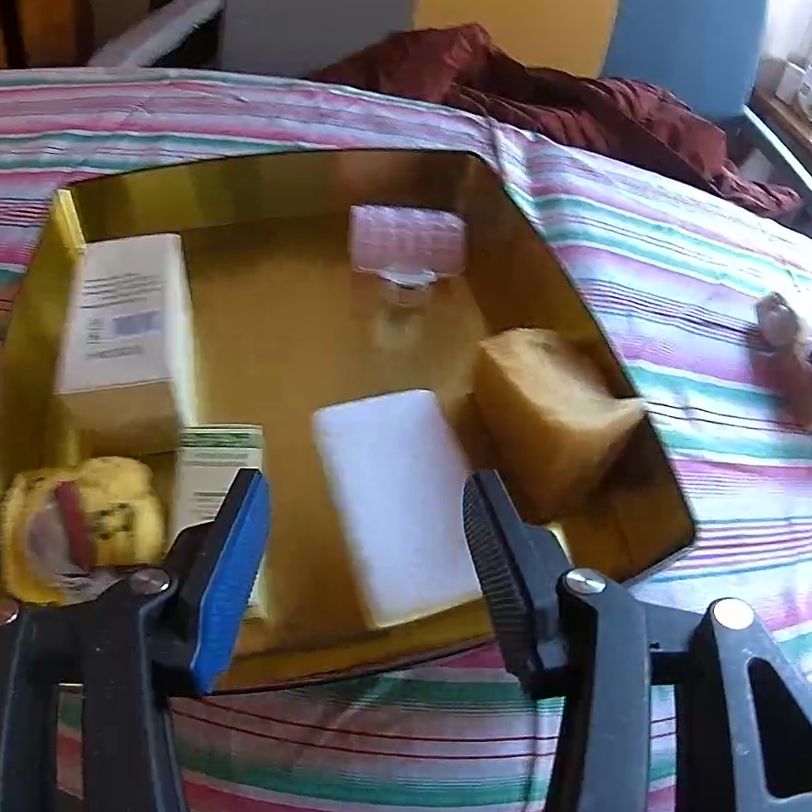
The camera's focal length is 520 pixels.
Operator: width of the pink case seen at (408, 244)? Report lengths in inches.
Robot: 3 inches, roughly.
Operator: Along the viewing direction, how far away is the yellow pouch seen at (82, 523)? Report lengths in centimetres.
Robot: Maybe 15 centimetres.
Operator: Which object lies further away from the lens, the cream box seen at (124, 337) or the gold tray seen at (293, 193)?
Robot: The gold tray is deeper.
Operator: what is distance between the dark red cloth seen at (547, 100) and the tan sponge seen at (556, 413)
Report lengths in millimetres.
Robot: Looks like 521 millimetres.
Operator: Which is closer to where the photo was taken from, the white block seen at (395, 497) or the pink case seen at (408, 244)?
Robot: The white block, it seems.
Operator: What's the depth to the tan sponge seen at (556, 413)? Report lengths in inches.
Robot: It's about 8 inches away.
